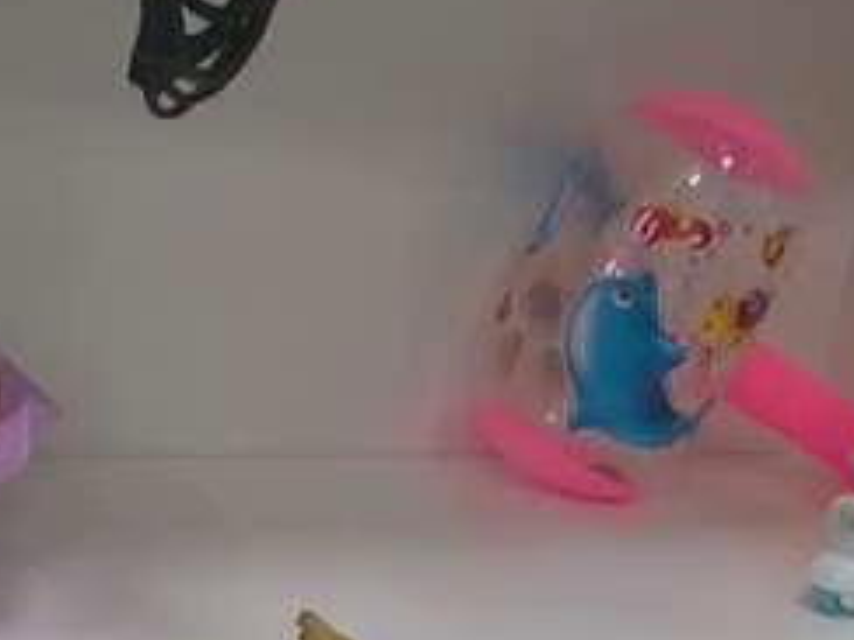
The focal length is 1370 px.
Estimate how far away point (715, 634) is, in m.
0.458
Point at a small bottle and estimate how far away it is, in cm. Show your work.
Pixel: (642, 281)
Edges: (535, 231), (738, 355)
Span in pixels = sqrt((738 - 535)^2 + (355 - 231)^2) = 238 px
Physical span ≈ 10.1 cm
Distance from the camera = focal length * physical span / span in pixels = 1370 * 10.1 / 238 = 58.1 cm
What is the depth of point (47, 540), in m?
0.475
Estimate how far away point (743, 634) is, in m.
0.461
